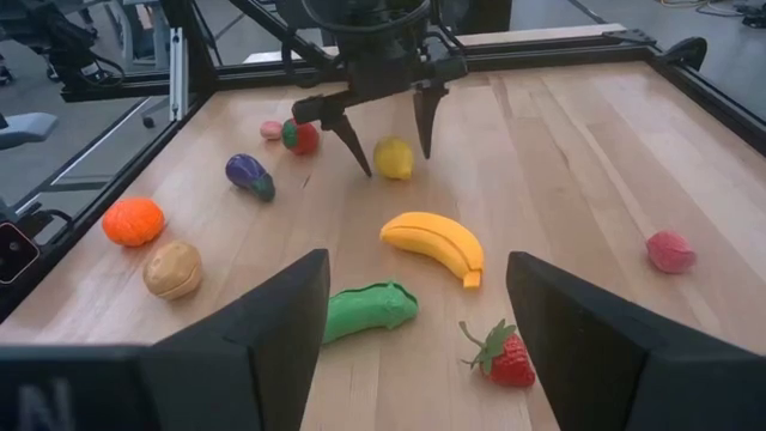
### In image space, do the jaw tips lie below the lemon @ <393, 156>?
Yes.

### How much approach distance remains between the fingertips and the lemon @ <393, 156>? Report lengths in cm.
30.8 centimetres from the fingertips.

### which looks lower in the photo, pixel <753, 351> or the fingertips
Pixel <753, 351> is lower in the photo.

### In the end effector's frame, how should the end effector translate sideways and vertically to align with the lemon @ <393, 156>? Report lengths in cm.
Move 0.1 centimetres to the right and 3.2 centimetres down.

